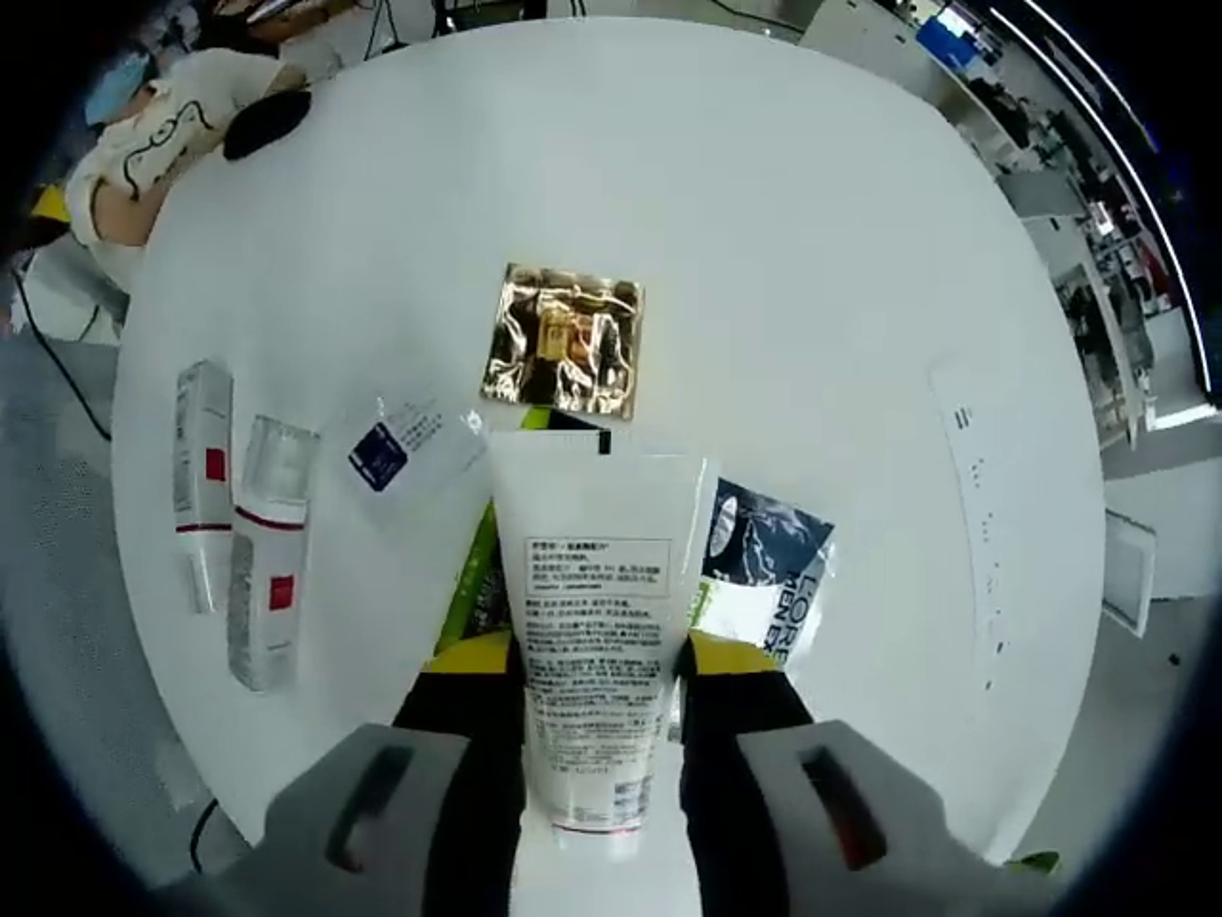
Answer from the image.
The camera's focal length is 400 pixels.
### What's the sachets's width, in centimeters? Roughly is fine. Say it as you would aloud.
six centimetres

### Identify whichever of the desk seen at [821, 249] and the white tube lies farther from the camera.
the desk

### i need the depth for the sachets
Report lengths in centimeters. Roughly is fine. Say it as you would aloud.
seventeen centimetres

